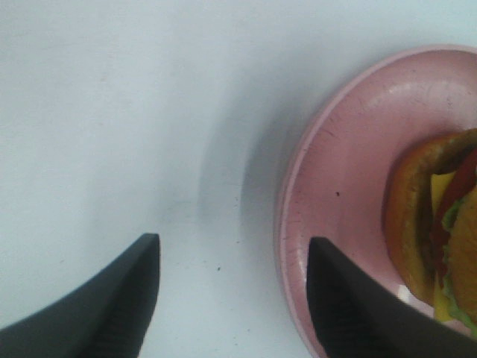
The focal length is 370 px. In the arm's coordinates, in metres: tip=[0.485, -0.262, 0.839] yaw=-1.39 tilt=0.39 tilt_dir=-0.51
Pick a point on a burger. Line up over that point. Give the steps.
Burger: at (440, 232)
Where the gripper would land: (199, 217)
Offset right in the picture ≈ 0.106 m
Offset up in the picture ≈ -0.003 m
Picture right, in the arm's axes = (cos(yaw), sin(yaw)) = (cos(-1.39), sin(-1.39)) = (0.180, -0.984)
Picture up, in the arm's axes = (-sin(yaw), cos(yaw)) = (0.984, 0.180)
Move = offset right × picture right + offset up × picture up = 0.106 × (0.180, -0.984) + (-0.003) × (0.984, 0.180) = (0.016, -0.105) m
Target = tip + move = (0.485, -0.262) + (0.016, -0.105) = (0.501, -0.367) m
Distance to move = √(0.016² + (-0.105)²) = 0.106 m
Lined up already (within 0.02 m)? 0.106 ≥ 0.02, so no
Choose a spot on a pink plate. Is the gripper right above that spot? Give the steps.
Pink plate: at (335, 171)
Where the gripper would land: (199, 217)
Offset right in the picture ≈ 0.072 m
Offset up in the picture ≈ 0.022 m
Picture right, in the arm's axes = (cos(yaw), sin(yaw)) = (cos(-1.39), sin(-1.39)) = (0.180, -0.984)
Picture up, in the arm's axes = (-sin(yaw), cos(yaw)) = (0.984, 0.180)
Move = offset right × picture right + offset up × picture up = 0.072 × (0.180, -0.984) + 0.022 × (0.984, 0.180) = (0.035, -0.067) m
Target = tip + move = (0.485, -0.262) + (0.035, -0.067) = (0.520, -0.329) m
Distance to move = √(0.035² + (-0.067)²) = 0.076 m
Lined up (within 0.02 m)? 0.076 ≥ 0.02, so no
